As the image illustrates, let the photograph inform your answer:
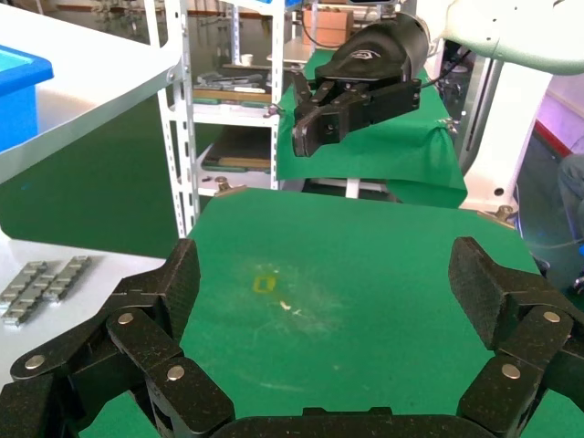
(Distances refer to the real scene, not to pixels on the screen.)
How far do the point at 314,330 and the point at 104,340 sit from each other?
43.0 cm

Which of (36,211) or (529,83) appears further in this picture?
(36,211)

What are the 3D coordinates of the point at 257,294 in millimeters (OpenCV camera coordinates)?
(-49, 107, 565)

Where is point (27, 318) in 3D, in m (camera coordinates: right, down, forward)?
(-0.437, 0.165, 0.653)

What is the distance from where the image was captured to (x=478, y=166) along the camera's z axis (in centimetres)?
194.1

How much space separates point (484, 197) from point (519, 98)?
494 mm

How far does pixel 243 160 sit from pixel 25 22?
1222mm

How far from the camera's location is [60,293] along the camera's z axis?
68.8 cm

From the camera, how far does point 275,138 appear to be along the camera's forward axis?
1458 mm

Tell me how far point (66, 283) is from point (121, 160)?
2179 millimetres

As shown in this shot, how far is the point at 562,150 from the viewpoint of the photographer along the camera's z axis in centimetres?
314.7

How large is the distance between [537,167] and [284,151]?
100.15 inches

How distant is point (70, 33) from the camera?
1.966ft

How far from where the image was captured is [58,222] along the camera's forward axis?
6.771 feet

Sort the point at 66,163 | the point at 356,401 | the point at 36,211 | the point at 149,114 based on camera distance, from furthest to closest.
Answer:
the point at 149,114 > the point at 66,163 > the point at 36,211 > the point at 356,401

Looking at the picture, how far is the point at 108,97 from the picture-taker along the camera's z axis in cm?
49.1

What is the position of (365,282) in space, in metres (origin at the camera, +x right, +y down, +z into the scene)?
(0.111, 0.096, 0.600)

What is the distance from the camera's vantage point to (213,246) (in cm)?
65.0

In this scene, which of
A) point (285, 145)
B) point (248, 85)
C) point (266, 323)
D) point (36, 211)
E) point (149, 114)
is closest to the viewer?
point (266, 323)

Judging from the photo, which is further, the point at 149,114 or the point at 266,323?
the point at 149,114

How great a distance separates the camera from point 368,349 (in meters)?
0.494

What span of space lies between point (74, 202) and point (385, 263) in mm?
2098

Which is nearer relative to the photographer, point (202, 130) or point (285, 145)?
point (285, 145)
